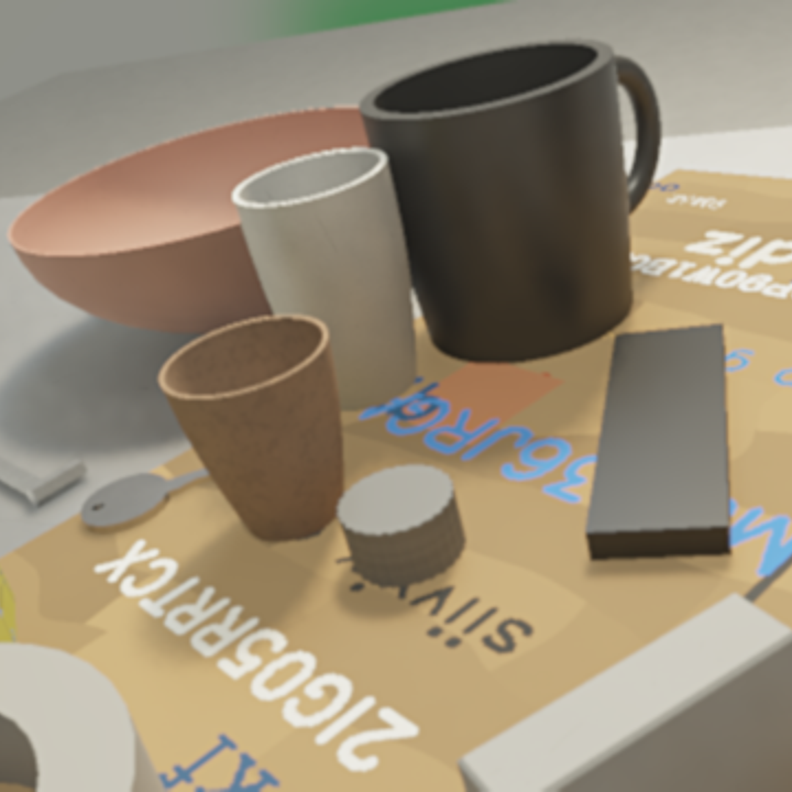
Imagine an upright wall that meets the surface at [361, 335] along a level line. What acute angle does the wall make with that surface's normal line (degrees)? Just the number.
83

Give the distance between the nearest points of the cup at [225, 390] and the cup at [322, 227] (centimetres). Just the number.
2.6

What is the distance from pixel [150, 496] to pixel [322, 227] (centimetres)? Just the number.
9.7

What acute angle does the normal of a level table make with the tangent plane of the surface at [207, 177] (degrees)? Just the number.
28

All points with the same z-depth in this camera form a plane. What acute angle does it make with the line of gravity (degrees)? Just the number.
27

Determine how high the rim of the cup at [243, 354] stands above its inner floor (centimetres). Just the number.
4.8

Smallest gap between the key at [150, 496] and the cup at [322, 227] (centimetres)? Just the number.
3.0

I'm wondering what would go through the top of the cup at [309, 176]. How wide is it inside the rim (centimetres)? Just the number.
4.6

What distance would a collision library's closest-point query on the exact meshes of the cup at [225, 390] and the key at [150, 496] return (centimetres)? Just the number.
1.8

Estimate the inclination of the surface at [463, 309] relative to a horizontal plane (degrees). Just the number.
85

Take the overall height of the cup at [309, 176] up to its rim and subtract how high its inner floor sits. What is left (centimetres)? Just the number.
6.8

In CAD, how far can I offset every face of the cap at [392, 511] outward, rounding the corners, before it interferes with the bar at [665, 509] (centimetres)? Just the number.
3.2

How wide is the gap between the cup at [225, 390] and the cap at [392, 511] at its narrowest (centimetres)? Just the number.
1.0

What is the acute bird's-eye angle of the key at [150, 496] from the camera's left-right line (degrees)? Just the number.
31

